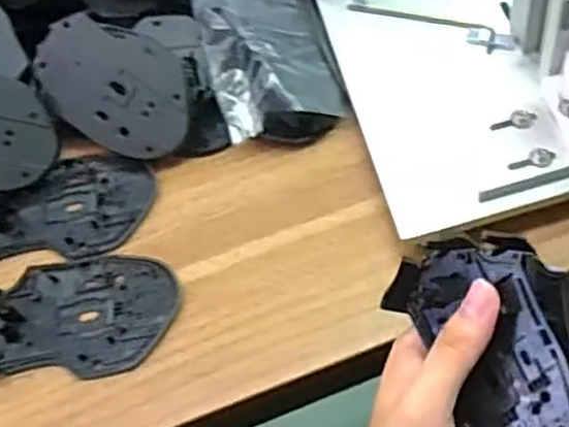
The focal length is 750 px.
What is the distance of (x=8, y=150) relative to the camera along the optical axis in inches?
19.98

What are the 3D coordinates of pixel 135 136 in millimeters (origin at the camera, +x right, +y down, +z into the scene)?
(-94, -49, 499)

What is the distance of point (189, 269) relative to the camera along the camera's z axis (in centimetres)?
46.1

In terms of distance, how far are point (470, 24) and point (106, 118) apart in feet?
0.811

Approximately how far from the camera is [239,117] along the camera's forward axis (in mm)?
493

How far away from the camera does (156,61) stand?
496 millimetres

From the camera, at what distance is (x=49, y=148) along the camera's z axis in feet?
1.675

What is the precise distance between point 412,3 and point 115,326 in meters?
0.289

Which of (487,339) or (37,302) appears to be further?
(37,302)

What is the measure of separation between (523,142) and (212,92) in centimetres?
20.4

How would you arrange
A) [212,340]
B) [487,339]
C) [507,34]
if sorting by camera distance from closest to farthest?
1. [487,339]
2. [212,340]
3. [507,34]

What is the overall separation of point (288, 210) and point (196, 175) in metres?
0.067

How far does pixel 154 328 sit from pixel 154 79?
6.37 inches

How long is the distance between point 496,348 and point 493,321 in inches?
0.59

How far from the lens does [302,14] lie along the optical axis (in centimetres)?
51.8

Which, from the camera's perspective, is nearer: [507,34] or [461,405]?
[461,405]

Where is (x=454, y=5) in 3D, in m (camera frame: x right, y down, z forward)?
(0.118, -0.144, 0.508)

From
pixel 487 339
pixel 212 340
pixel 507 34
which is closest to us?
pixel 487 339

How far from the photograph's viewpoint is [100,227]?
48.6cm

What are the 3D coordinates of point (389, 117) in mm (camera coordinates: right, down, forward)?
(66, -60, 462)

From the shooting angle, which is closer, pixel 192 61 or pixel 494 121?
pixel 494 121

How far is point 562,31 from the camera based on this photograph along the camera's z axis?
403 mm

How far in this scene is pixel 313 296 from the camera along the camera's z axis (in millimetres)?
441
